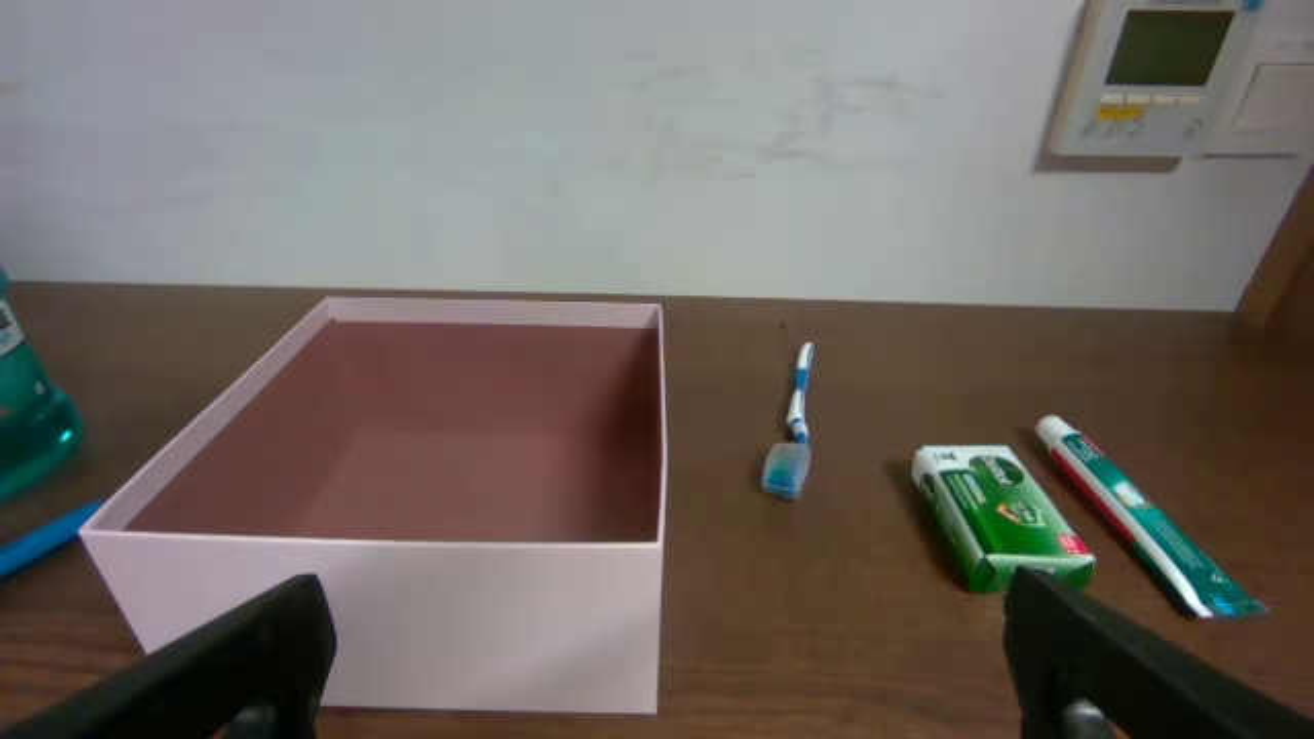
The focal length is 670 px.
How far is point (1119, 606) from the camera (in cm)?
31.2
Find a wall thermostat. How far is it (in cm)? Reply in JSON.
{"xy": [1161, 48], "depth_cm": 50.5}
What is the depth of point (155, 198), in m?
0.592
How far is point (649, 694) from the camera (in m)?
0.248
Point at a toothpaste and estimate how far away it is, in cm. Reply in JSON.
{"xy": [1206, 592], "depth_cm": 30.9}
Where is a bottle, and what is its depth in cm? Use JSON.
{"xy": [37, 417], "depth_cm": 37.8}
